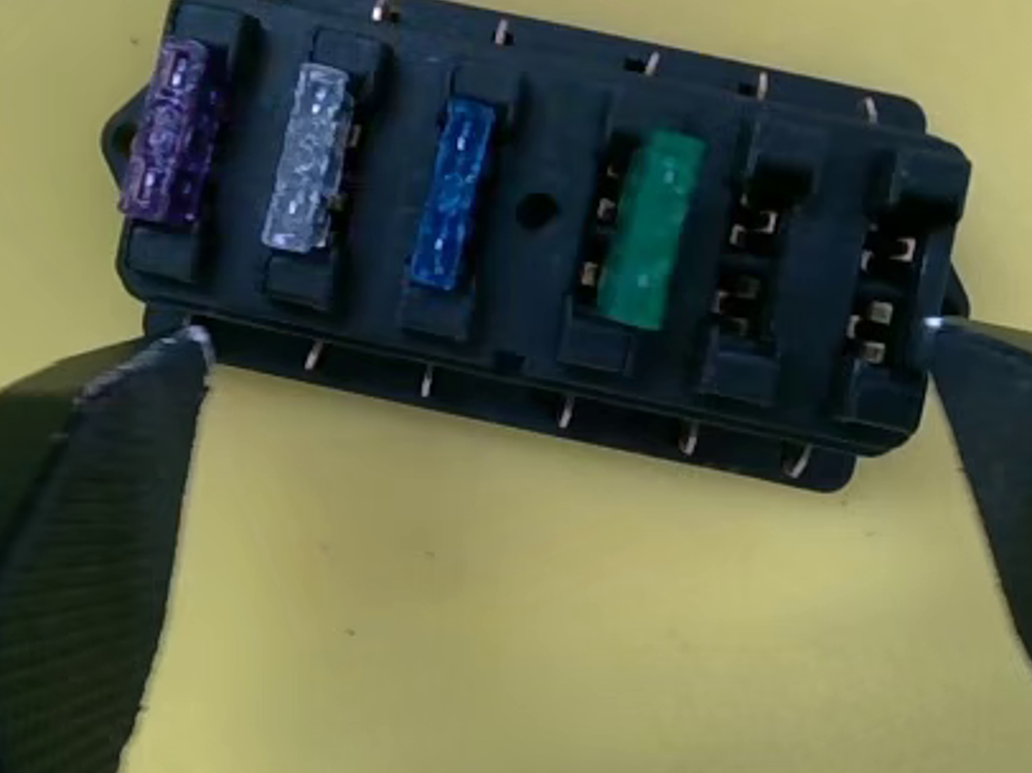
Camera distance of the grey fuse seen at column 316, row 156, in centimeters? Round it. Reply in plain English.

Looking through the camera, the grey fuse seen at column 316, row 156 is about 11 cm away.

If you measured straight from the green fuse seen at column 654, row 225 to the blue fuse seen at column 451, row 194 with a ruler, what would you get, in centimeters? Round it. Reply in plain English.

Taking depth into account, the green fuse seen at column 654, row 225 and the blue fuse seen at column 451, row 194 are 2 cm apart.

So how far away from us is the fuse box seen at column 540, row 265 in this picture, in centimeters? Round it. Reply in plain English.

In this image, the depth of the fuse box seen at column 540, row 265 is roughly 12 cm.

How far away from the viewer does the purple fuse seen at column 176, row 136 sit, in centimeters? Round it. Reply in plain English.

From the lens, the purple fuse seen at column 176, row 136 is about 11 cm away.

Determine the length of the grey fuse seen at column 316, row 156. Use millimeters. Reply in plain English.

End to end, the grey fuse seen at column 316, row 156 spans about 21 mm.

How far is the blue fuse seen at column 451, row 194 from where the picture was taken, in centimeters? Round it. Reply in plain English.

Measured from the camera, the blue fuse seen at column 451, row 194 is 11 cm away.

